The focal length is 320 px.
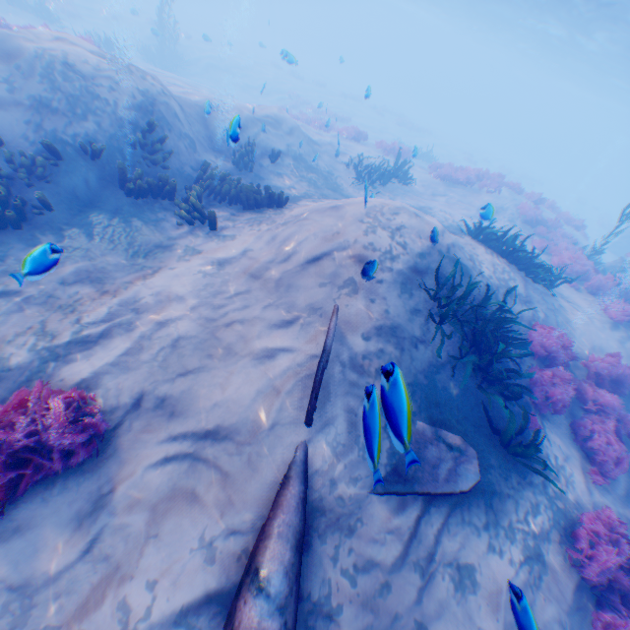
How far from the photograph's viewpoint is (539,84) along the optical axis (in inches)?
2862

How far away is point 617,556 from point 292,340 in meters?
5.74

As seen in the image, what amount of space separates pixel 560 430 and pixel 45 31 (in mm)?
15363

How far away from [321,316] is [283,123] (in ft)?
36.3

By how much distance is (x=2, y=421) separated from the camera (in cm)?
393

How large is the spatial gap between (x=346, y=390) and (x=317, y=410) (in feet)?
1.95

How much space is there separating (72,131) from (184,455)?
8008mm

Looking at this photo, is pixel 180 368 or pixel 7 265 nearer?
pixel 180 368

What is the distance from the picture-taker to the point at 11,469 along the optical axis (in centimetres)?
372

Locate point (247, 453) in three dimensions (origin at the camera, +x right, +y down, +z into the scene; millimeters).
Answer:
(-916, 1880, 4281)

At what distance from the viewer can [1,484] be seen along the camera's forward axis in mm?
3605

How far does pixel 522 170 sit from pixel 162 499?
211ft

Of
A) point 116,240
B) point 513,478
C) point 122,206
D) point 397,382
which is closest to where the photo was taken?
point 397,382

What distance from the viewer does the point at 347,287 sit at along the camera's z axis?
5926 mm

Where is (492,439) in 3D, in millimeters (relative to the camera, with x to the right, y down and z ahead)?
(3171, 2222, 5621)

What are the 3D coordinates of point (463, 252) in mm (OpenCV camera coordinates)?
(3603, -1520, 7660)

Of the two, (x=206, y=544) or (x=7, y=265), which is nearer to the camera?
(x=206, y=544)

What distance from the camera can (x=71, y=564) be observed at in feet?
11.5

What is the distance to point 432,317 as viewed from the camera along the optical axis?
6023mm

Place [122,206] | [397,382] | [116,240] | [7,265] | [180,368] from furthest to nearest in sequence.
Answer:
[122,206]
[116,240]
[7,265]
[180,368]
[397,382]

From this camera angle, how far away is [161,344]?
5.10 metres

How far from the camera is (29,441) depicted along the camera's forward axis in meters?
3.69

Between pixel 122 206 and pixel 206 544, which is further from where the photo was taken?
pixel 122 206
